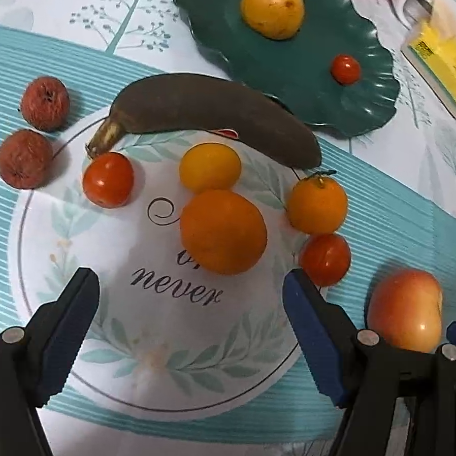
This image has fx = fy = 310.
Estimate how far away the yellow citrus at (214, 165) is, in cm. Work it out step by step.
Actual size ~ 3.6 cm
Opposite edges: (179, 171), (241, 162)
Size in pixels = sqrt((241 - 179)**2 + (171 - 162)**2) = 63 px
Distance = focal length * actual size / size in pixels = 310 * 3.6 / 63 = 17.7 cm
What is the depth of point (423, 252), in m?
0.231
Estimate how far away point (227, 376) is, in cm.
16.1
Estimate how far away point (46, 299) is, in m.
0.149
